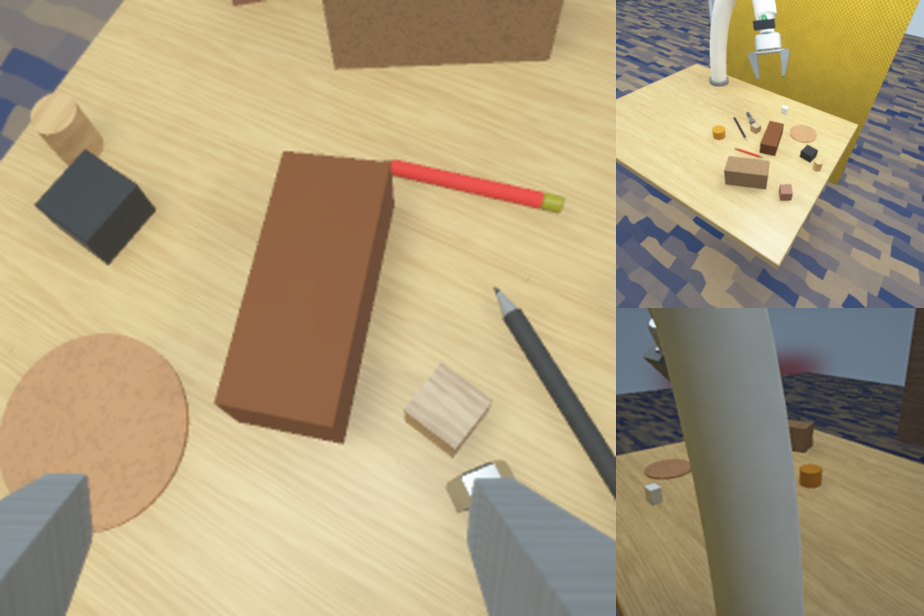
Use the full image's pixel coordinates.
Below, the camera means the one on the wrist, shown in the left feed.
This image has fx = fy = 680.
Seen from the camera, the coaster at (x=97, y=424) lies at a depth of 34 cm.
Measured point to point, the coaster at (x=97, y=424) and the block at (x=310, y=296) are 13 cm apart.
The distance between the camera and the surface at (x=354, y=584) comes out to 30 cm.
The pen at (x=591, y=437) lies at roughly 30 cm from the camera.
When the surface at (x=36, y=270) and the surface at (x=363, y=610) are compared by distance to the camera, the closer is the surface at (x=363, y=610).
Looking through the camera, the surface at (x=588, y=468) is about 30 cm away.
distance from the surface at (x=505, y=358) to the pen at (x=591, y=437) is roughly 5 cm
